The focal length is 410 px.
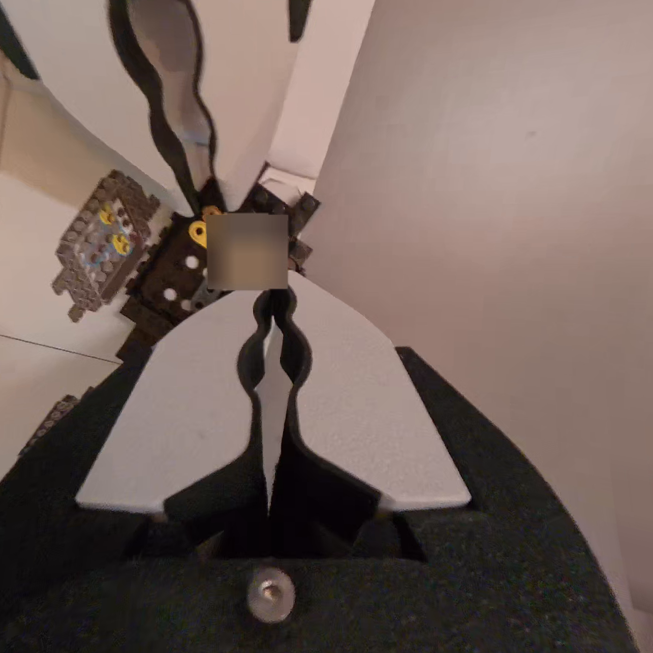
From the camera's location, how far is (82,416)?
74 mm

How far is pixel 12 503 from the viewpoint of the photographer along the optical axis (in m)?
0.059

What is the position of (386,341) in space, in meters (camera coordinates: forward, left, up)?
(0.100, -0.014, -0.003)

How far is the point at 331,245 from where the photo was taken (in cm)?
17.3

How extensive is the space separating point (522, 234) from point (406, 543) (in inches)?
6.25

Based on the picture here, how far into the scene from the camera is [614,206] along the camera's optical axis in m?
0.189

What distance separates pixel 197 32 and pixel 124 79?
0.021 metres

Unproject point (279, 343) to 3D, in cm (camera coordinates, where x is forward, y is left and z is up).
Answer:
(17.8, 2.2, -0.7)

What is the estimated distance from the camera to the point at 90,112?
0.097 meters

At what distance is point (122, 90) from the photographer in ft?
0.312

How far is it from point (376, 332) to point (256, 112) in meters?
0.066

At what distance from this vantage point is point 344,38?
0.156m

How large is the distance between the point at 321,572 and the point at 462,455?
3.4 cm

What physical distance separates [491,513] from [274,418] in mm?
129

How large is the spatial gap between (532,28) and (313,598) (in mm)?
207

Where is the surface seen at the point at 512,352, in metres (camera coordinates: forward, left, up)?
(0.197, -0.082, -0.011)

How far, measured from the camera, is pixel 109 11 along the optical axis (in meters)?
0.084

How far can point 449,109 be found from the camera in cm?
16.9
